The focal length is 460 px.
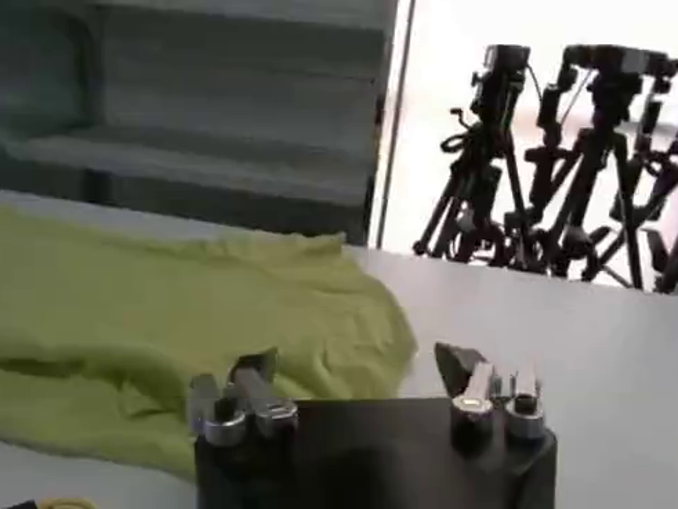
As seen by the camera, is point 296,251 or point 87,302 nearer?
point 87,302

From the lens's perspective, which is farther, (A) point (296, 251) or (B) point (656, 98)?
(B) point (656, 98)

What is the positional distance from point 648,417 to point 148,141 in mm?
1282

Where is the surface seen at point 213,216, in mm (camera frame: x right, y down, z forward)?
(-395, -119, 1451)

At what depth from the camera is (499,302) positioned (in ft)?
1.511

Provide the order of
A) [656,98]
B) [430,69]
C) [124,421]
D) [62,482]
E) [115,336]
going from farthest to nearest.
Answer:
[430,69] → [656,98] → [115,336] → [124,421] → [62,482]

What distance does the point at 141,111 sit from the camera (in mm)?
1421

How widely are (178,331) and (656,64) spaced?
114.6 centimetres

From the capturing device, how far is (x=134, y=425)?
274 mm

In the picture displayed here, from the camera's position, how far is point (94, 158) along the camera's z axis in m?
1.116

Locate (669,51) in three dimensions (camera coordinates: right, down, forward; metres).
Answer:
(0.956, -0.586, 1.301)

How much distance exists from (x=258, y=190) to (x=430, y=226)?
0.548 meters

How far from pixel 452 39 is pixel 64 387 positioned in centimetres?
128.1

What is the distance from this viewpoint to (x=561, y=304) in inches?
18.53

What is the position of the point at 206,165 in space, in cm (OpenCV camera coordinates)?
(-31.7, -21.3, 110.7)

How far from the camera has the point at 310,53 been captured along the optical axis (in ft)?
4.180

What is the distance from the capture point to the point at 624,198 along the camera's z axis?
1097 millimetres

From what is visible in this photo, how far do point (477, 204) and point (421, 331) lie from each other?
670 millimetres

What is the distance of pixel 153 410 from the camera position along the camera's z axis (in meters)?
0.284

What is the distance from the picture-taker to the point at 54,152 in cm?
113.2

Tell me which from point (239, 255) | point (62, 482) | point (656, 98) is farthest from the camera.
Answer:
point (656, 98)

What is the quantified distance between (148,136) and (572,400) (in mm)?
1315
